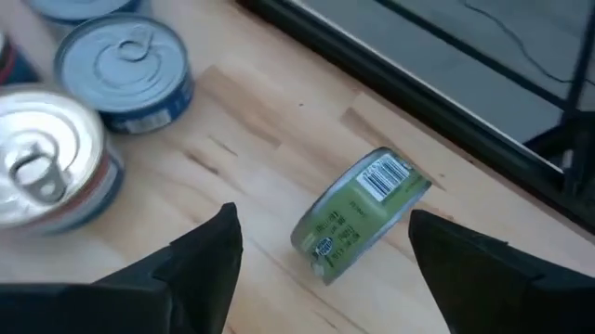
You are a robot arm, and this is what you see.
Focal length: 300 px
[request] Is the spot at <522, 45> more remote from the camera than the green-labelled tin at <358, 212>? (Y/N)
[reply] Y
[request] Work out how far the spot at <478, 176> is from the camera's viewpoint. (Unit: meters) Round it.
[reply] Around 0.26m.
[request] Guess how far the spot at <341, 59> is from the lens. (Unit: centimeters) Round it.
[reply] I'd say 28cm.
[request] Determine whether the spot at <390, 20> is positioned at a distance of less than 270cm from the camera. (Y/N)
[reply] Y
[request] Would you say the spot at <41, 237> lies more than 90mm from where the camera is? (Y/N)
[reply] Y
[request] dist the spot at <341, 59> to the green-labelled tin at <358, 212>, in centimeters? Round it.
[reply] approx 18cm
